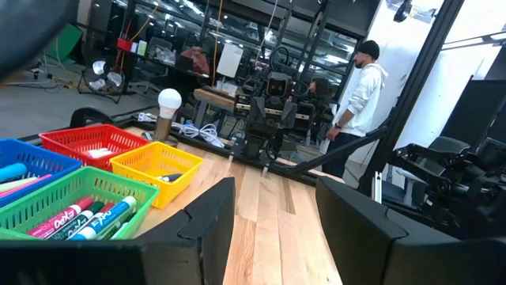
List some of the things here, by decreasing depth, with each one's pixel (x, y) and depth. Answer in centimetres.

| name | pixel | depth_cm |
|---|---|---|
| black office chair | [414, 196] | 192.5 |
| white cable | [209, 132] | 83.3 |
| white light bulb | [169, 100] | 65.2 |
| yellow plastic basket | [145, 163] | 51.4 |
| red plastic basket | [73, 142] | 47.0 |
| wooden workbench | [278, 237] | 46.0 |
| blue plastic basket | [39, 162] | 36.6 |
| marker | [72, 227] | 30.3 |
| marker | [90, 232] | 28.9 |
| marker | [45, 229] | 28.1 |
| green plastic basket | [17, 218] | 26.9 |

